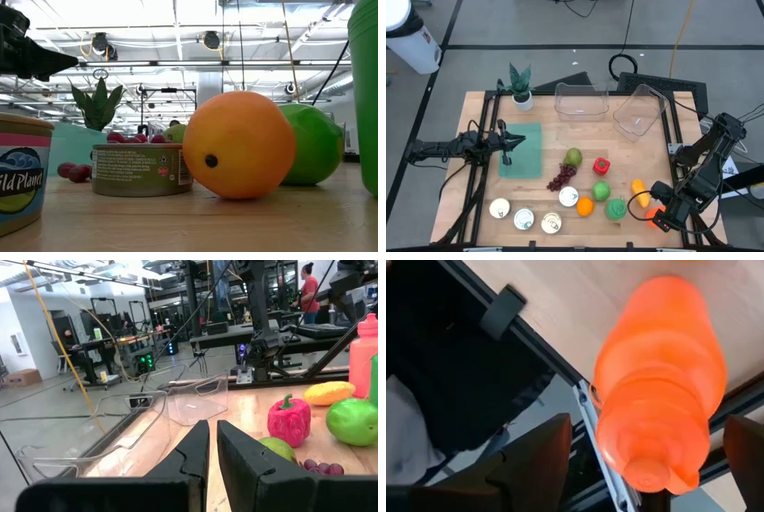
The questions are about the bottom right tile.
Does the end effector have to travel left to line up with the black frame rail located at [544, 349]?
Yes.
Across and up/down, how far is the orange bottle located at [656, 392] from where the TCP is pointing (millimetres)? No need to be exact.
5 millimeters to the right, then 9 millimeters up.
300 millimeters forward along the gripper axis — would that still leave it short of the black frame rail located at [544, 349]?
No.
